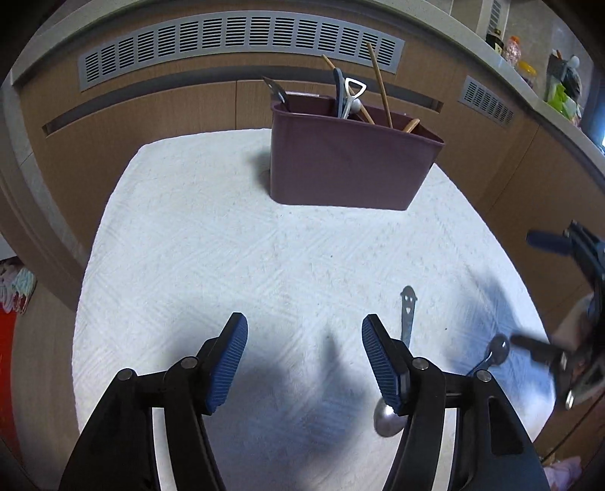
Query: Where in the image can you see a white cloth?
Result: <212, 246>
